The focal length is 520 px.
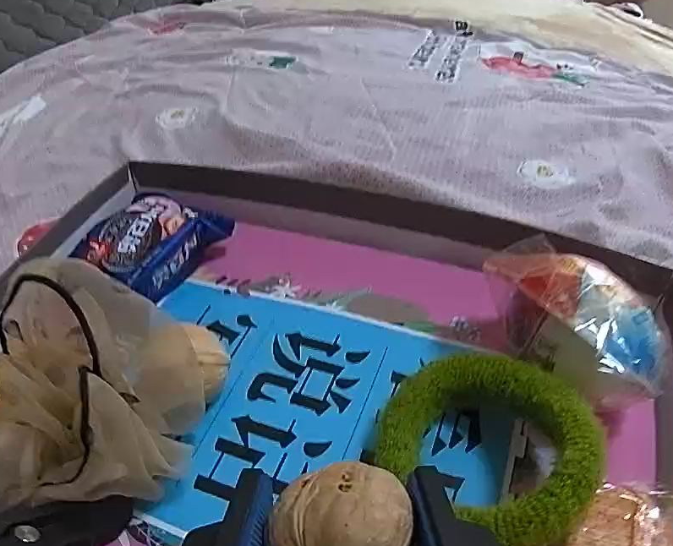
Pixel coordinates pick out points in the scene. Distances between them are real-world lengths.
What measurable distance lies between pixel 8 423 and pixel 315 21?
613 millimetres

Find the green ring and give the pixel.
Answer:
[490,444]

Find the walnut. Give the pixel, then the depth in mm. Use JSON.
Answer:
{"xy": [341, 535], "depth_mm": 90}

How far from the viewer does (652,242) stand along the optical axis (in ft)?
0.843

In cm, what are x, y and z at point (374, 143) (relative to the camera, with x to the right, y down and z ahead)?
(2.5, -8.7, 33.8)

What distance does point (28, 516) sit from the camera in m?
0.115

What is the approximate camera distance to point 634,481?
15.7cm

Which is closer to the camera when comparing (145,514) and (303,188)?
(145,514)

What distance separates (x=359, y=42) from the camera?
0.535 meters

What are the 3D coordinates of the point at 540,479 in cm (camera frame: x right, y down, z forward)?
(7.3, 7.1, 16.3)

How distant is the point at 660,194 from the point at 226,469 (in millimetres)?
312

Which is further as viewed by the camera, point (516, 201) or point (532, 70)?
point (532, 70)

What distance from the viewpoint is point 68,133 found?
1.282 feet

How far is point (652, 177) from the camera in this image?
0.311m

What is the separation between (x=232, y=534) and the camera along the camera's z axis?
8.5cm

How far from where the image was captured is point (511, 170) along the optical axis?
1.029ft

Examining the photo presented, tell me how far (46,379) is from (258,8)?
68.9cm

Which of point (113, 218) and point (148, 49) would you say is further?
point (148, 49)

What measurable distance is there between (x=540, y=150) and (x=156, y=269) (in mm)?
260

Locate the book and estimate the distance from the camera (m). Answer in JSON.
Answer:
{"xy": [280, 400], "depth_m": 0.192}
